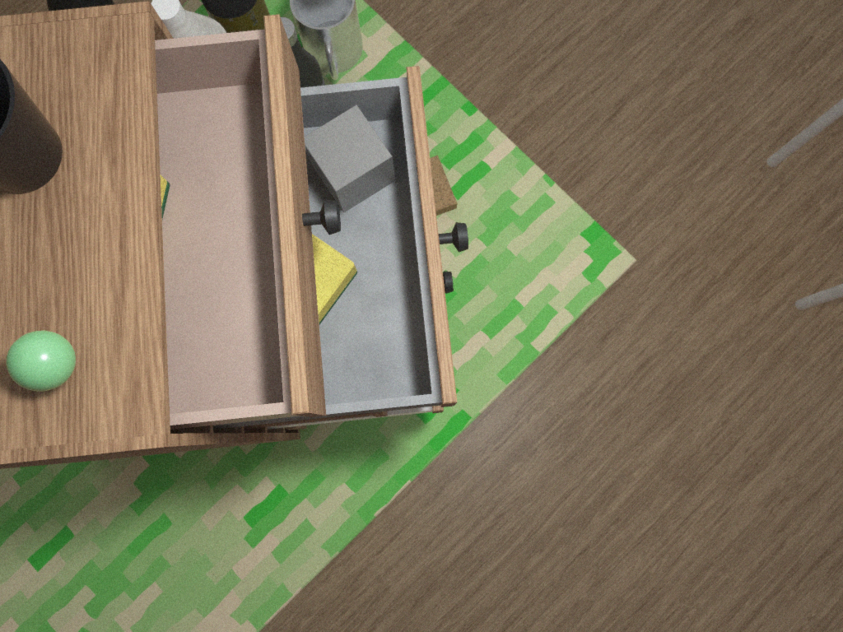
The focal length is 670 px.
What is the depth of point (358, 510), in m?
0.905
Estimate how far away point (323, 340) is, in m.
0.649
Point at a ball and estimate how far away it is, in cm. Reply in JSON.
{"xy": [40, 360], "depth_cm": 42.4}
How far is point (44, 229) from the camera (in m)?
0.478
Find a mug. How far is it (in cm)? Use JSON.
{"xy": [329, 38], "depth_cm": 91.8}
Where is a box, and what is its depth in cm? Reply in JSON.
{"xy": [441, 188], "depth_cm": 95.6}
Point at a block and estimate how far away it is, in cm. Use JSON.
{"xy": [350, 158], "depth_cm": 61.5}
